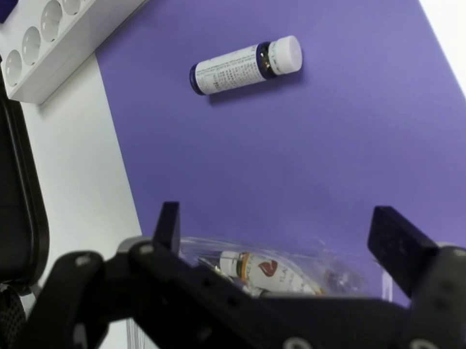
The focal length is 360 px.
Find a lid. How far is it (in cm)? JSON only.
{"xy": [285, 49], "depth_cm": 22.3}
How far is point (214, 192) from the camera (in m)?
0.28
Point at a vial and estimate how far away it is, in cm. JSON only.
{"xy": [268, 59], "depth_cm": 23.0}
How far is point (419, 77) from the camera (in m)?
0.20
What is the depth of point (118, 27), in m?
0.34
